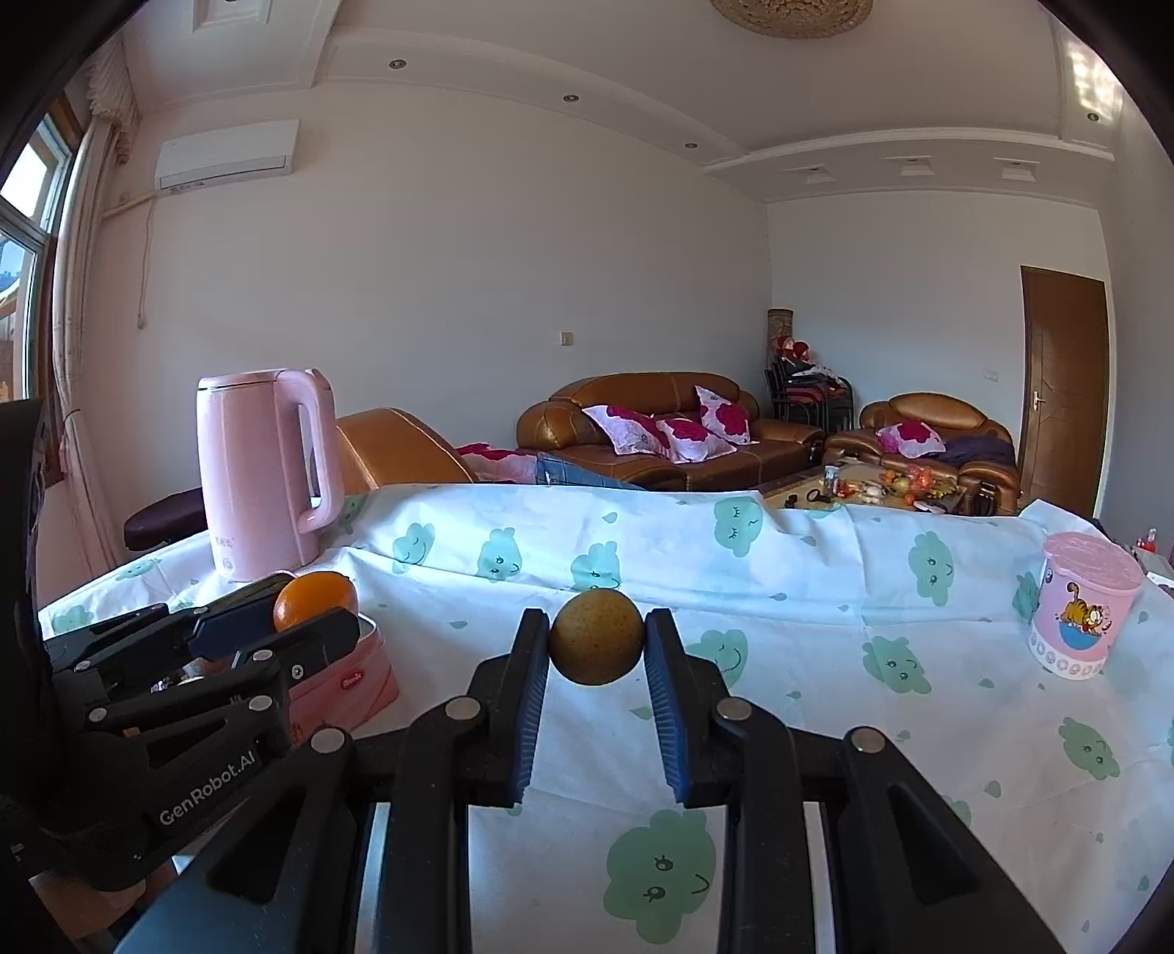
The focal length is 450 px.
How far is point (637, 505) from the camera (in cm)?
39.5
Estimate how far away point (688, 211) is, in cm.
314.6
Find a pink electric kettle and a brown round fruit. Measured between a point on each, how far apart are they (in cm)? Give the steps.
Pink electric kettle: at (263, 521), depth ≈ 37.2 cm
Brown round fruit: at (596, 634), depth ≈ 11.1 cm
Offset in the image plane ≈ 33.9 cm
Depth offset = 37.2 - 11.1 = 26.1 cm
Straight-line distance = √(offset in the image plane² + depth offset²) = √(33.9² + 26.1²) = 42.8 cm
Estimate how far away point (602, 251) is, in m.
2.75
